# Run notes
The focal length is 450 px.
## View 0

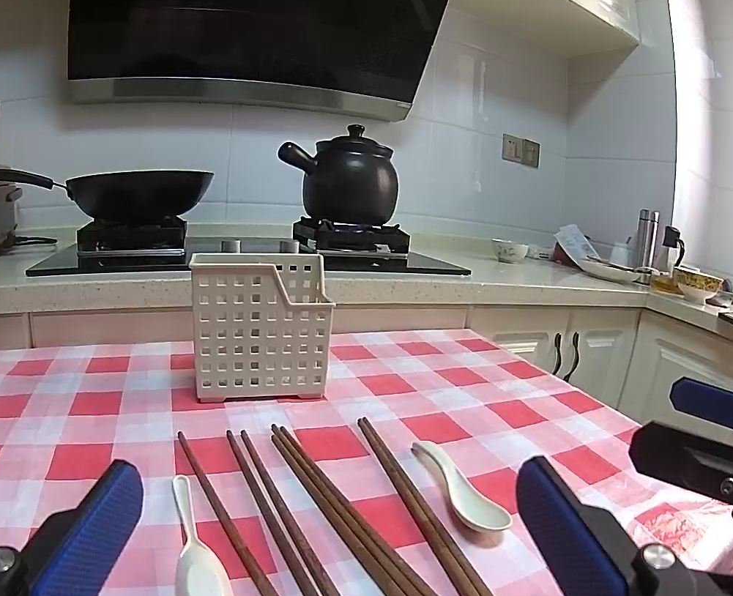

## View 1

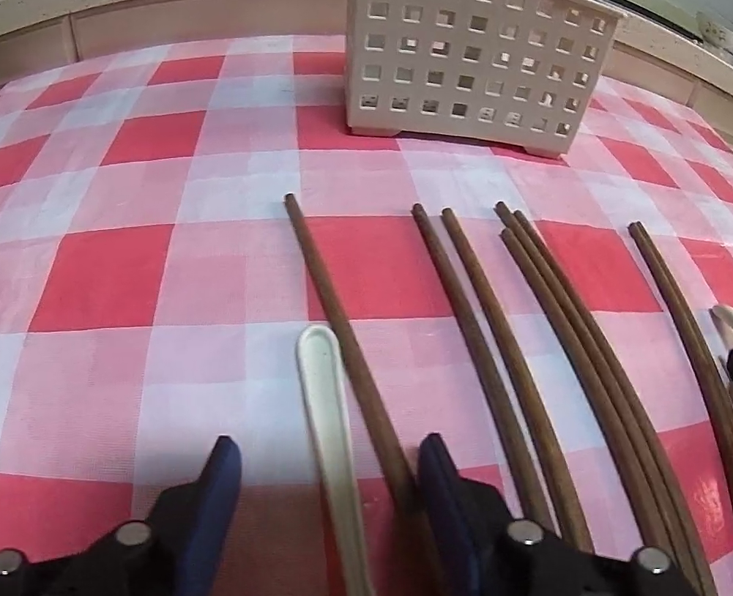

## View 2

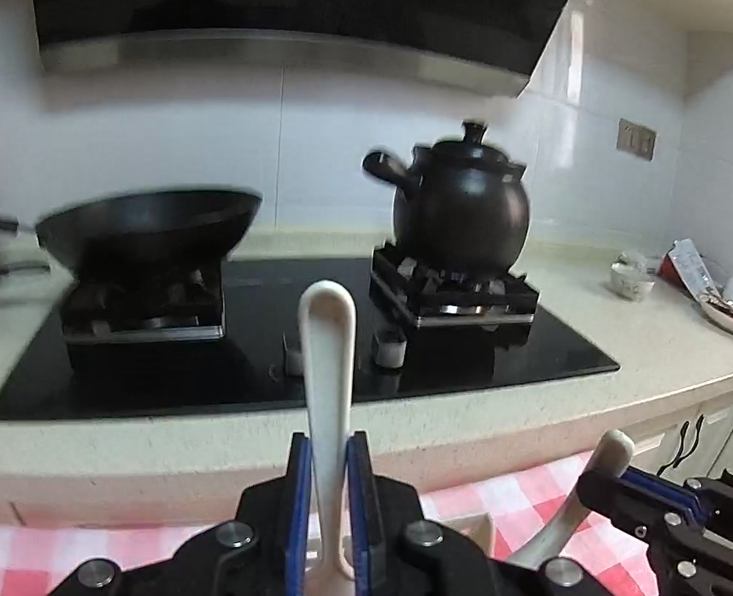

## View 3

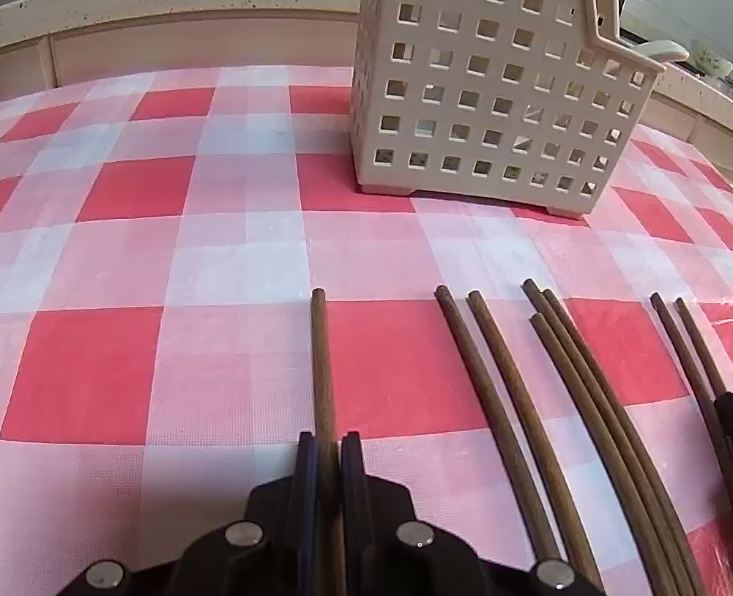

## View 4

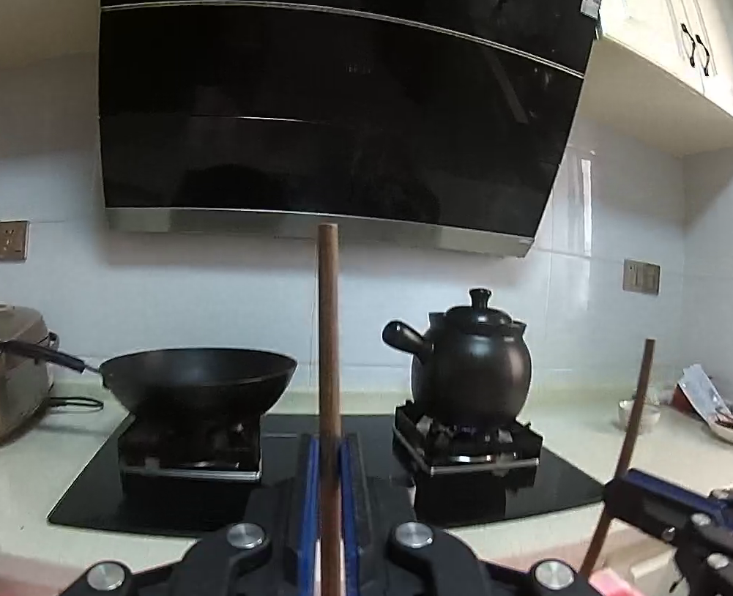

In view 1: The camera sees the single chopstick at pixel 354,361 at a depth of 149 millimeters.
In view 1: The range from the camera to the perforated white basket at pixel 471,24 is 196 millimeters.
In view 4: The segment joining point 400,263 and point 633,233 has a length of 759 millimeters.
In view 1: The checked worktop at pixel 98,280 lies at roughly 160 millimeters from the camera.
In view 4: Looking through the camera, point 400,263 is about 1023 millimeters away.
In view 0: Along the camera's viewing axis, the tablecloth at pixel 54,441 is 320 millimeters out.
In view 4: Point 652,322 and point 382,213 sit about 967 millimeters from each other.
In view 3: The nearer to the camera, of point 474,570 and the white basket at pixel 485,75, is point 474,570.
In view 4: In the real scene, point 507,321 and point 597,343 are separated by 636 millimeters, point to point.
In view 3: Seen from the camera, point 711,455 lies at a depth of 146 millimeters.
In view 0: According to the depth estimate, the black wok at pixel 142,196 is 725 millimeters from the camera.
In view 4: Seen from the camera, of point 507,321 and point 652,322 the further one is point 652,322.
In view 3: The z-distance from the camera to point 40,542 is 91 millimeters.
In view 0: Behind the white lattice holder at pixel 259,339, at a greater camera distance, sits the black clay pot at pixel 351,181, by 458 millimeters.
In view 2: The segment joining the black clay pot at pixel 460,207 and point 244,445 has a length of 410 millimeters.
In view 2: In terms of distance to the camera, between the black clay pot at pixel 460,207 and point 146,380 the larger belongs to the black clay pot at pixel 460,207.
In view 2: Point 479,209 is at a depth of 594 millimeters.
